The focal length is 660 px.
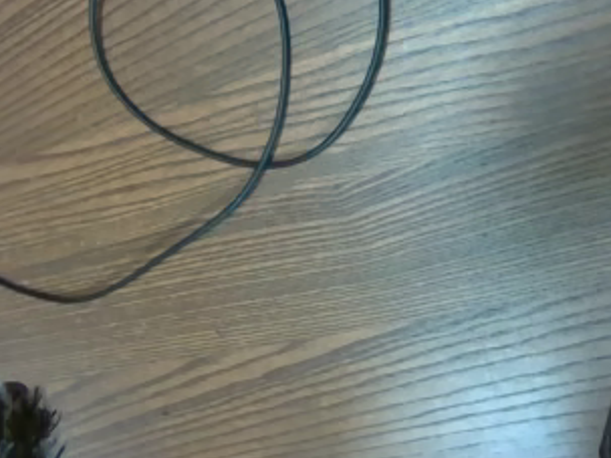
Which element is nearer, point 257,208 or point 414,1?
point 414,1

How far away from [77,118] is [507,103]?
0.877 ft

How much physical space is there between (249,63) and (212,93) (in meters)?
0.030

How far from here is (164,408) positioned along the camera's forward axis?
18.82 inches

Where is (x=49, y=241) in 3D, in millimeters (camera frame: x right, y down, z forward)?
(-178, 8, 464)

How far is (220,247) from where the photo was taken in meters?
0.418

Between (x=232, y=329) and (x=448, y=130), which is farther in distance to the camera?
(x=232, y=329)

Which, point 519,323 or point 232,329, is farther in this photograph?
point 232,329

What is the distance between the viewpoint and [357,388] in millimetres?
417

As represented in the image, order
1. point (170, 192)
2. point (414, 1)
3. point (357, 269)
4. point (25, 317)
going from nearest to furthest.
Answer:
point (414, 1)
point (357, 269)
point (170, 192)
point (25, 317)

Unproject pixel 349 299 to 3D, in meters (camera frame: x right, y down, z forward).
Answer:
(0.027, 0.042, 0.398)

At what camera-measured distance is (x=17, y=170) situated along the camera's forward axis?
45.4 cm

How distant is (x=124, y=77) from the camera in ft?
1.320

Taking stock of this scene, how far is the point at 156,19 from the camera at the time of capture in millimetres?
382

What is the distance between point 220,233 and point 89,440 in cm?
21.7

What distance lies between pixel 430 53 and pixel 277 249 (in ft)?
0.491

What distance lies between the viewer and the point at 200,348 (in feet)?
1.473

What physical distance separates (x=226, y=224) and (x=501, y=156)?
0.563 ft

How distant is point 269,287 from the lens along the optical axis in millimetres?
415

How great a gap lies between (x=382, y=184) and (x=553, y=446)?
0.184 metres

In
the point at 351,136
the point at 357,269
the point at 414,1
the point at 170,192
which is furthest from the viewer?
the point at 170,192

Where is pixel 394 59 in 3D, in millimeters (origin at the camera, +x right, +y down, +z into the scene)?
(47, -90, 342)

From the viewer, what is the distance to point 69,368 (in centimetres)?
49.6
